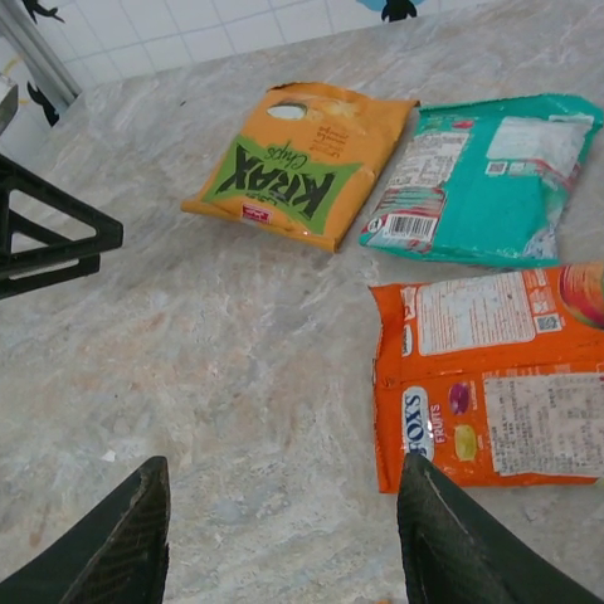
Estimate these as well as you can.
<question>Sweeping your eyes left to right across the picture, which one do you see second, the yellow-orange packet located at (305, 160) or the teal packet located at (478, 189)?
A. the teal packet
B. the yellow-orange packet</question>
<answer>A. the teal packet</answer>
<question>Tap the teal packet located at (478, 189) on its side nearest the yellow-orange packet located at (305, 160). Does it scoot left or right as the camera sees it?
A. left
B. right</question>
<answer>B. right</answer>
